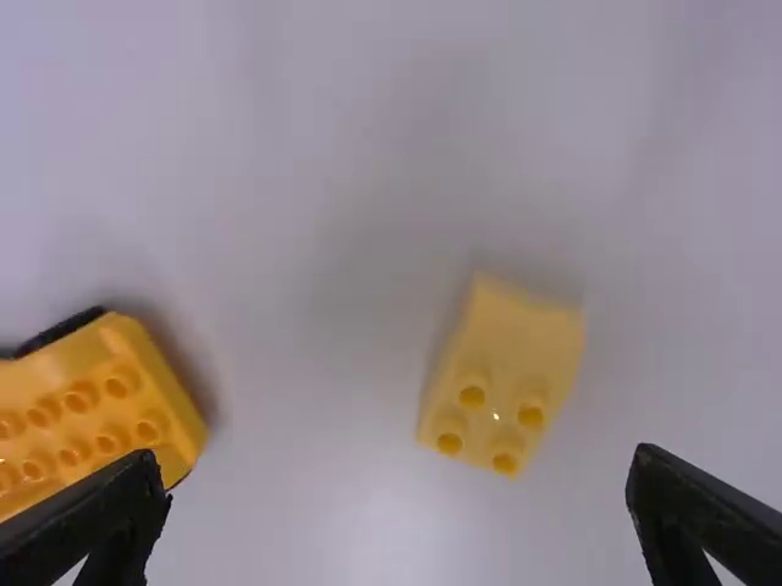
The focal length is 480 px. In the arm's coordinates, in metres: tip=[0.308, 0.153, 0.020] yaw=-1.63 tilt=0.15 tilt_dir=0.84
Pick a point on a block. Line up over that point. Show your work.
Block: at (504, 377)
Spot straight below the gripper: (418, 345)
Gap right in the picture ~ 0.025 m
Gap up in the picture ~ 0.001 m
Picture right, in the arm's axes = (cos(yaw), sin(yaw)) = (cos(-1.63), sin(-1.63)) = (-0.059, -0.998)
Picture up, in the arm's axes = (-sin(yaw), cos(yaw)) = (0.998, -0.059)
Move = gap right * picture right + gap up * picture up = 0.025 * (-0.059, -0.998) + 0.001 * (0.998, -0.059) = (0.000, -0.025) m
New position = tip + move = (0.308, 0.153) + (0.000, -0.025) = (0.308, 0.128) m
Distance to move = sqrt(0.000**2 + (-0.025)**2) = 0.025 m
Lined up to begin with (within 0.02 m)? 0.025 >= 0.02, so no
